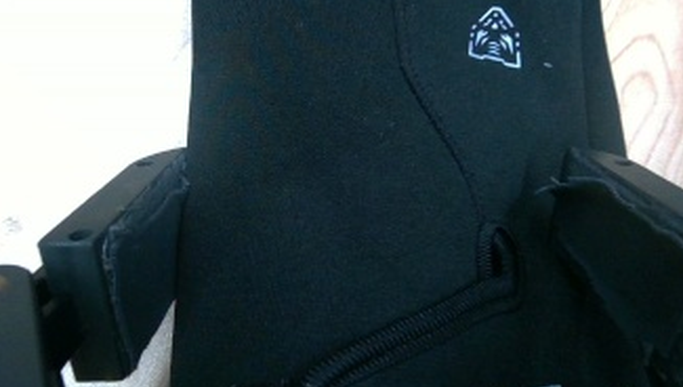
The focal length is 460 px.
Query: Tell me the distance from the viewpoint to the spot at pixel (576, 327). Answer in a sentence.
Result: From the lens, the spot at pixel (576, 327) is about 3.6 in away.
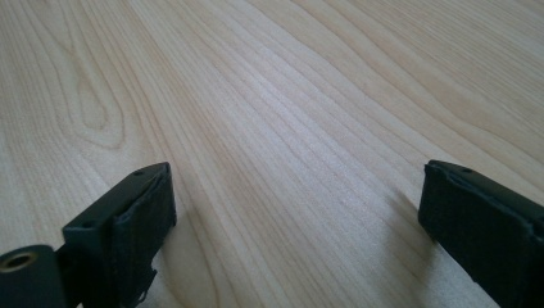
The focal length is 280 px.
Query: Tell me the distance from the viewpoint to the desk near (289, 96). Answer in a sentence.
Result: From the lens, the desk near (289, 96) is about 4.9 in away.
